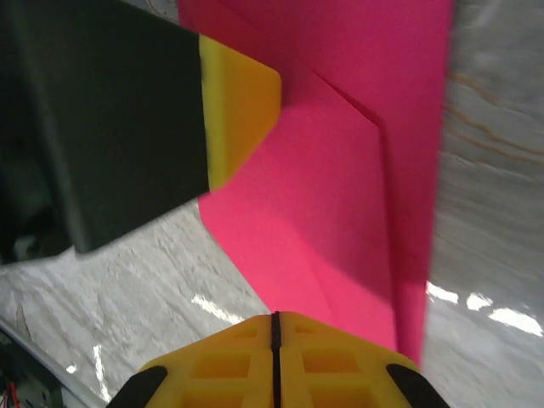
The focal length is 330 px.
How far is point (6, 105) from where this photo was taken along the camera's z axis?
0.065 meters

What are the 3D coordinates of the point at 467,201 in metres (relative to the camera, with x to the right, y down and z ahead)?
(0.055, -0.001, 0.093)

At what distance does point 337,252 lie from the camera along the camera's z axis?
0.118 m

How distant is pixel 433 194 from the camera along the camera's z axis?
0.318 feet

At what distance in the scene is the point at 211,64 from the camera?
2.80 inches

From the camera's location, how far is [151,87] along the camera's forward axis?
0.067m

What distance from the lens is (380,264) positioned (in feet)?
0.361

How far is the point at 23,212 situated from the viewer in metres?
0.074

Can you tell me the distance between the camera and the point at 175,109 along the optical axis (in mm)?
71

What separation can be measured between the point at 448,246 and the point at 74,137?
101mm

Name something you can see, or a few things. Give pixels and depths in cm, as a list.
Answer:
- paper (340, 170): 10.9 cm

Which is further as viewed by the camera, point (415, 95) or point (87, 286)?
point (87, 286)

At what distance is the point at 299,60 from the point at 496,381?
118mm

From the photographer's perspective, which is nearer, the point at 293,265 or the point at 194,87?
the point at 194,87

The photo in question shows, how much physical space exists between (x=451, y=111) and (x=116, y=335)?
0.231 meters

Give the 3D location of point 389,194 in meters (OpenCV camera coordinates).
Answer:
(0.036, -0.003, 0.103)

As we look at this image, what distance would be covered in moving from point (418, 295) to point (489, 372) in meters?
0.031

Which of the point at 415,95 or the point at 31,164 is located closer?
the point at 31,164
